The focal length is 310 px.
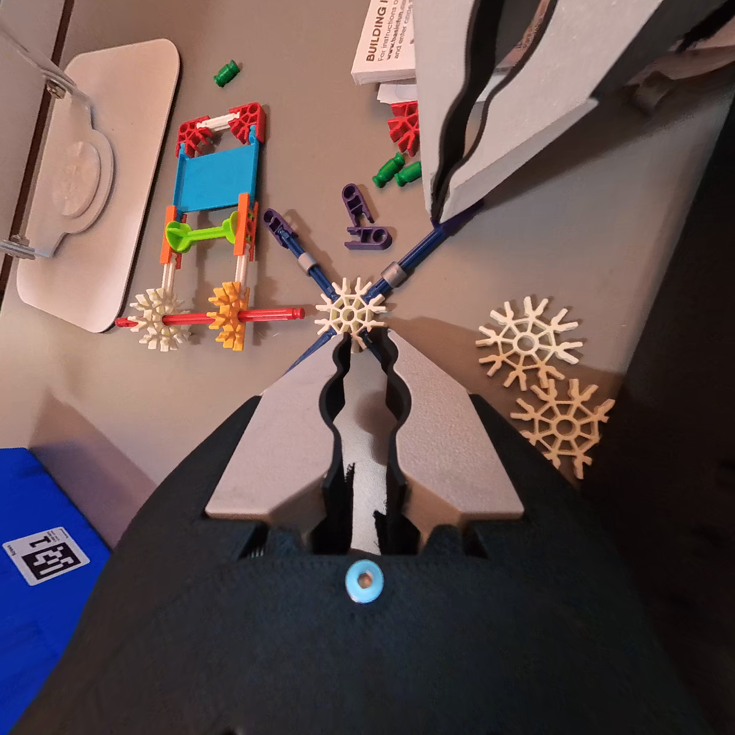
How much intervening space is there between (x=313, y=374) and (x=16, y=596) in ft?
0.741

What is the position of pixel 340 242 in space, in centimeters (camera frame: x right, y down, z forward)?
(-1.4, -6.8, 16.7)

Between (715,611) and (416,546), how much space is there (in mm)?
94

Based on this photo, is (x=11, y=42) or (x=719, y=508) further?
(x=11, y=42)

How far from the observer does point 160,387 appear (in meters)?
0.215

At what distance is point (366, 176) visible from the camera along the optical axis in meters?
0.163

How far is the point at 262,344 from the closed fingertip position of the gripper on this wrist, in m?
0.071

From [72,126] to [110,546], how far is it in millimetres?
348

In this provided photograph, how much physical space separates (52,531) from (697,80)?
418 mm

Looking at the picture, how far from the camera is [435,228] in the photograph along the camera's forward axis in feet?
0.472

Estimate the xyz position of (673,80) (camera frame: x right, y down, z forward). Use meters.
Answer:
(0.108, -0.102, 0.109)

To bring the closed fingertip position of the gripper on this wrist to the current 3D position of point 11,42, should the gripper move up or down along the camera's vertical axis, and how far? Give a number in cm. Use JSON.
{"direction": "up", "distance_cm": 21.6}

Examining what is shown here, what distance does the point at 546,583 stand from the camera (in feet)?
0.171

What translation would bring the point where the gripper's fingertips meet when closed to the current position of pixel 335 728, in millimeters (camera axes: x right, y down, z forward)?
(-4, 58, -115)

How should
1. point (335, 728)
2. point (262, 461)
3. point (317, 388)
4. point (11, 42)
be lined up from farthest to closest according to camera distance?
1. point (11, 42)
2. point (317, 388)
3. point (262, 461)
4. point (335, 728)

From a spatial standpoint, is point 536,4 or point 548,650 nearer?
point 548,650

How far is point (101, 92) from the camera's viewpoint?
0.844 feet

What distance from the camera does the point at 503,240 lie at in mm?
136

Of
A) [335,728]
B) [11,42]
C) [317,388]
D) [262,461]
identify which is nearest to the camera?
[335,728]

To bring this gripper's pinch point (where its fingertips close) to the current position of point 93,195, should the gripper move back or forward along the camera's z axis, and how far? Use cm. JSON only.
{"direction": "forward", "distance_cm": 9.1}

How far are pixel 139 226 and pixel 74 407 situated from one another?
0.515ft

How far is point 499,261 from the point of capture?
0.136 m

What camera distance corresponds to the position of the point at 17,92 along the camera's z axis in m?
0.325

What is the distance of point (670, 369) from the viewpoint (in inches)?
3.94

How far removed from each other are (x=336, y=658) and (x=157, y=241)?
27.1 cm

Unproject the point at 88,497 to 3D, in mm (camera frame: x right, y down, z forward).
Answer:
(-216, 100, 238)

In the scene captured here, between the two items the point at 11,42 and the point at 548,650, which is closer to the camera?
the point at 548,650
